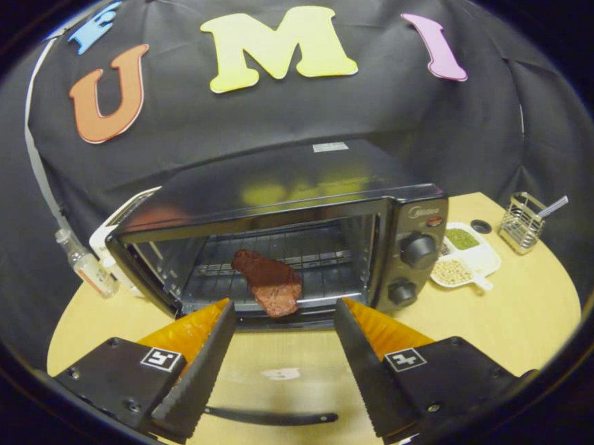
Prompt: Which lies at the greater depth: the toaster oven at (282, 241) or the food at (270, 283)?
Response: The toaster oven

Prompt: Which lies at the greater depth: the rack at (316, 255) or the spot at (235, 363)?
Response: The rack at (316, 255)

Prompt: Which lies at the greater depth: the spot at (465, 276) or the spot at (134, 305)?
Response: The spot at (134, 305)

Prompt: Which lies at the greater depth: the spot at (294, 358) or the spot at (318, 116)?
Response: The spot at (318, 116)

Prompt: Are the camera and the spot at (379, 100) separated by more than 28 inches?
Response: Nope

